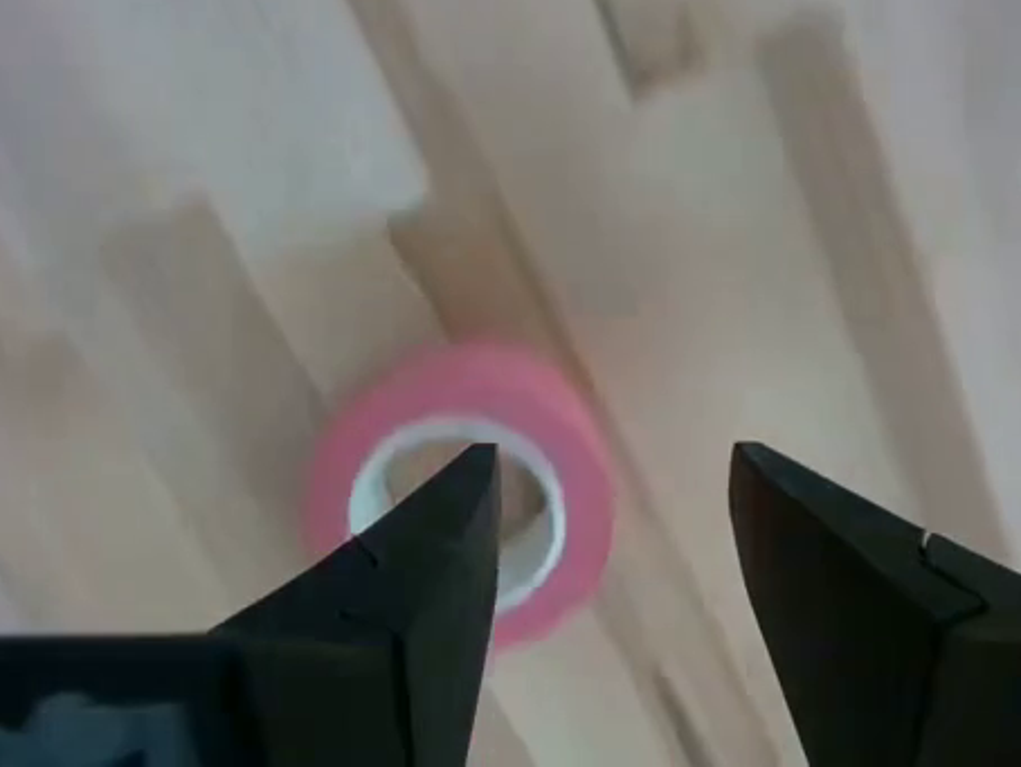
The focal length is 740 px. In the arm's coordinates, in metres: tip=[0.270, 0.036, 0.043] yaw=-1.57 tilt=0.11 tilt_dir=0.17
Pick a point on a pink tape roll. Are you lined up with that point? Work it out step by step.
Pink tape roll: at (520, 417)
Where the gripper would land: (616, 382)
Offset right in the picture ~ -0.019 m
Offset up in the picture ~ 0.001 m
Picture right, in the arm's axes = (cos(yaw), sin(yaw)) = (cos(-1.57), sin(-1.57)) = (0.001, -1.000)
Picture up, in the arm's axes = (-sin(yaw), cos(yaw)) = (1.000, 0.001)
Move = offset right * picture right + offset up * picture up = -0.019 * (0.001, -1.000) + 0.001 * (1.000, 0.001) = (0.001, 0.019) m
New position = tip + move = (0.270, 0.036) + (0.001, 0.019) = (0.271, 0.055) m
Length of the move = sqrt(0.001**2 + 0.019**2) = 0.019 m
Lined up (within 0.02 m)? 0.019 < 0.02, so yes
